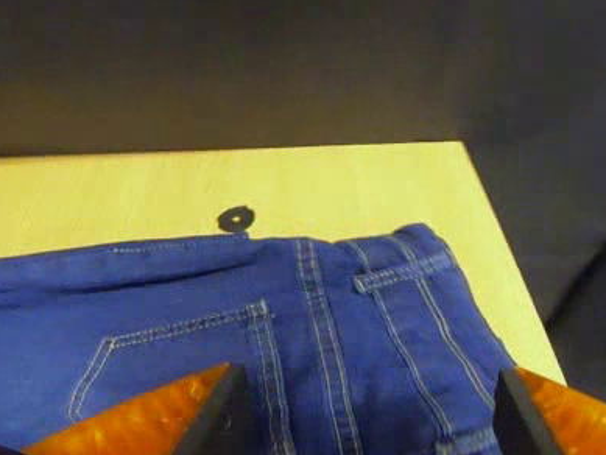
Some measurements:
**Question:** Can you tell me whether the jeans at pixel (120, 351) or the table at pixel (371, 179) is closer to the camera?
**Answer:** The jeans

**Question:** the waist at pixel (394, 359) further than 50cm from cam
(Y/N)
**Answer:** N

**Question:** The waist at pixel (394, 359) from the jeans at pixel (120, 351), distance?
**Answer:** 14.1cm

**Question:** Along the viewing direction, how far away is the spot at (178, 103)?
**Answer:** 36.2cm

